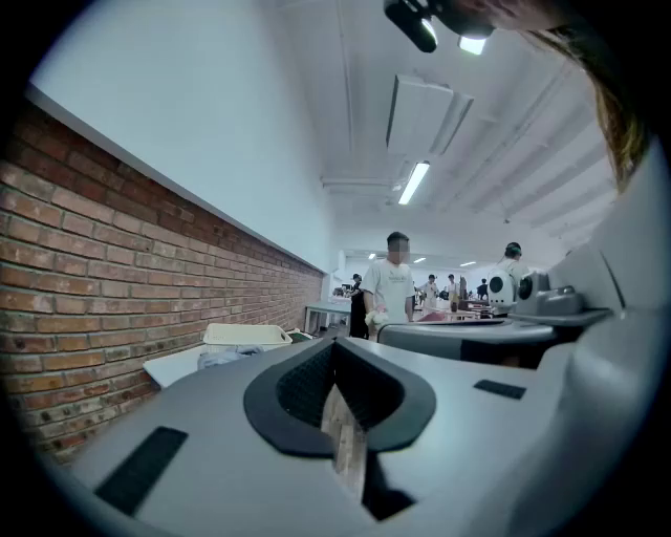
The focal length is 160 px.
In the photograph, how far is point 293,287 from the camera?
1957 mm

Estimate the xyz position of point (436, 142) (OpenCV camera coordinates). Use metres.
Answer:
(1.222, -1.435, 1.377)

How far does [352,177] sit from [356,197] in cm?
81.6

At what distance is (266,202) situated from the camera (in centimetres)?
98.1

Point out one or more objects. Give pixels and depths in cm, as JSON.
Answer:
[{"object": "garment", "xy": [222, 358], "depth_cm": 39.0}, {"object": "basket", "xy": [246, 335], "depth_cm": 71.5}]

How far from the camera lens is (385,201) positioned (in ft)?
10.33

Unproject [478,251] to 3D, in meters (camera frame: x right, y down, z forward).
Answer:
(4.041, -0.355, 3.447)

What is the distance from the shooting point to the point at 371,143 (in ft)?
6.32

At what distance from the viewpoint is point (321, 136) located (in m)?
1.88

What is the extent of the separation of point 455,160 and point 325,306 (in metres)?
3.48

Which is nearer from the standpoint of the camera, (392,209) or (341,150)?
(341,150)

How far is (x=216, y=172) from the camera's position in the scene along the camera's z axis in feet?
1.76

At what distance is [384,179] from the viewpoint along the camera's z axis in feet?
7.59

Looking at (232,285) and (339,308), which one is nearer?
(232,285)

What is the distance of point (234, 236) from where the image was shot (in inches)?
35.06

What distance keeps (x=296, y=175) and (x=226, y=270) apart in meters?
1.08

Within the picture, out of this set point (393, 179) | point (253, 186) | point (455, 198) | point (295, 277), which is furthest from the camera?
point (455, 198)

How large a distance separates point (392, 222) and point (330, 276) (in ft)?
6.57
